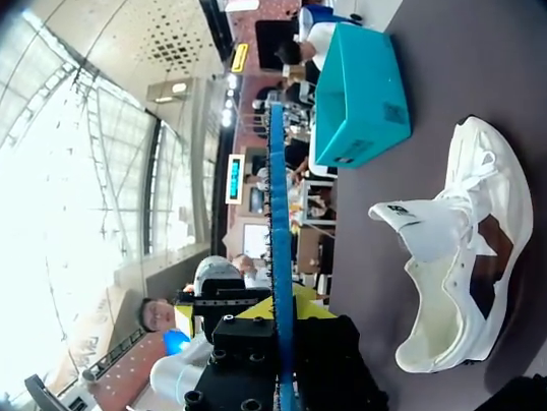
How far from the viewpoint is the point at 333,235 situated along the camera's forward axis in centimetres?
259.6

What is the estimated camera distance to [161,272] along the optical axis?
5554mm

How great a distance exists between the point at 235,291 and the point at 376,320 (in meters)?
0.382

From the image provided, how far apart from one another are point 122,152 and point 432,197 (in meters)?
6.418

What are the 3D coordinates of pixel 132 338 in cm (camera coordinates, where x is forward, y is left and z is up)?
(393.2, 381.5, -339.4)

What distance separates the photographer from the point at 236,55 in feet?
16.546

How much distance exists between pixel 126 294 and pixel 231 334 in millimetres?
6199

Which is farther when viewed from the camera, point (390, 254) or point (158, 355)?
point (158, 355)

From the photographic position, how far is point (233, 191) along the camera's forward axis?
267.30 inches

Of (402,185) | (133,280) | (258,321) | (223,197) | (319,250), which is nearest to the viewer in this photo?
(258,321)

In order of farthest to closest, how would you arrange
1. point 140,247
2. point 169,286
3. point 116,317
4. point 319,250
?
point 169,286, point 140,247, point 116,317, point 319,250

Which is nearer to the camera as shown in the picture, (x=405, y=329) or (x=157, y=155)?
(x=405, y=329)

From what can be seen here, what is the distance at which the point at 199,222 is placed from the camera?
22.359 ft

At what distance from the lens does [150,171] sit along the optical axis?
5.809 meters

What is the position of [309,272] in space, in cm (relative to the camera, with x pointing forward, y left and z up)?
(272.9, -47.6, -88.6)

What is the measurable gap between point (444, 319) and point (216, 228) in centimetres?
717.1

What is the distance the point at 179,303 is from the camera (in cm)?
20.5

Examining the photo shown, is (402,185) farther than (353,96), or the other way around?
(402,185)

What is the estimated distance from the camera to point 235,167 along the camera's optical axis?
6.717 metres

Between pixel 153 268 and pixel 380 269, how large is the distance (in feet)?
21.467

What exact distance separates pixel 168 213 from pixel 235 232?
2.305m

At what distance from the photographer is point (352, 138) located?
0.422 m

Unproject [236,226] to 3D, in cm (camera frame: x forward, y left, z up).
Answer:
(670.5, 117.8, -65.2)
